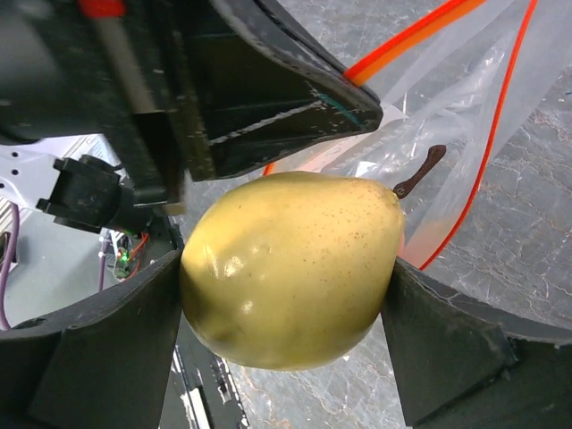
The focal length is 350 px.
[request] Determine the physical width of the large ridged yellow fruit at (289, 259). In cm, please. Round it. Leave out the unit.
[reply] 7
